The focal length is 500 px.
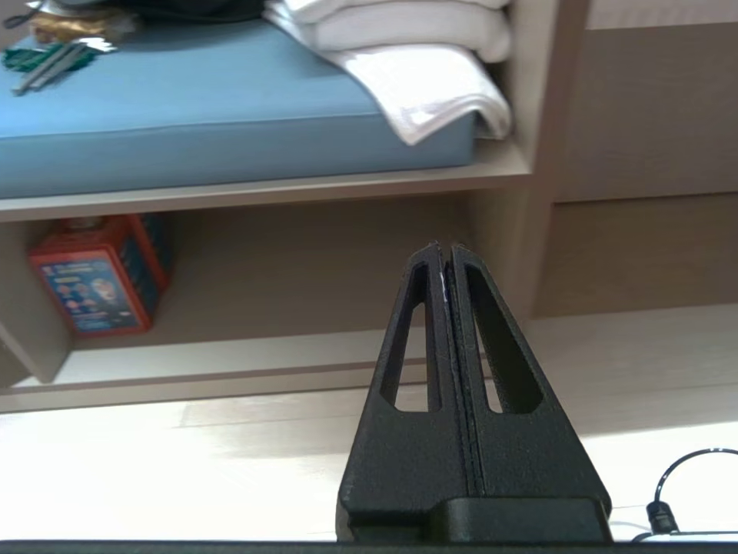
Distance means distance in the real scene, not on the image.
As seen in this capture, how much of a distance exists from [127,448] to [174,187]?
0.481 metres

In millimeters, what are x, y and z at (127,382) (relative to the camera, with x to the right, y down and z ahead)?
(-415, 182, 888)

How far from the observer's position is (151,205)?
2.140ft

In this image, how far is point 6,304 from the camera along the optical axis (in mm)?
797

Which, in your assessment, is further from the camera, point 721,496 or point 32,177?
point 721,496

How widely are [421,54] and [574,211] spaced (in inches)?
30.53

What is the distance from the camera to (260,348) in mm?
907

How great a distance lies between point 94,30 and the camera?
2.520ft

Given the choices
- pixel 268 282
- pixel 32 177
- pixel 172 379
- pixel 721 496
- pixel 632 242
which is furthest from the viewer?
pixel 632 242

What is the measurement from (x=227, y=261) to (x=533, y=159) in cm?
69.8

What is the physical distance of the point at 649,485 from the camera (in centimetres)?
73.2

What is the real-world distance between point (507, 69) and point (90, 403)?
2.925 feet

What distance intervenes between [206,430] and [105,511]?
0.182m

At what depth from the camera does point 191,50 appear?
74.8 cm

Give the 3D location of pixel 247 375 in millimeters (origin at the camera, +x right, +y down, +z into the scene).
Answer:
(-208, 170, 880)

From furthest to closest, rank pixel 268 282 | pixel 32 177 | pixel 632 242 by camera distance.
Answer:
pixel 632 242
pixel 268 282
pixel 32 177

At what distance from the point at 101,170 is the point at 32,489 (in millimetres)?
546

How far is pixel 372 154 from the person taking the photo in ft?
2.066

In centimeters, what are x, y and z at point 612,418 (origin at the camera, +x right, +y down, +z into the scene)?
(41.8, 24.2, 82.7)

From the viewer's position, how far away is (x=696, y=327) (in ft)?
3.120

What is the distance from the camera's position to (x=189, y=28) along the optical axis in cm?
81.6

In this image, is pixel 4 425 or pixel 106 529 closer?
pixel 106 529

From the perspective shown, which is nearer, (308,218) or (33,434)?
(33,434)
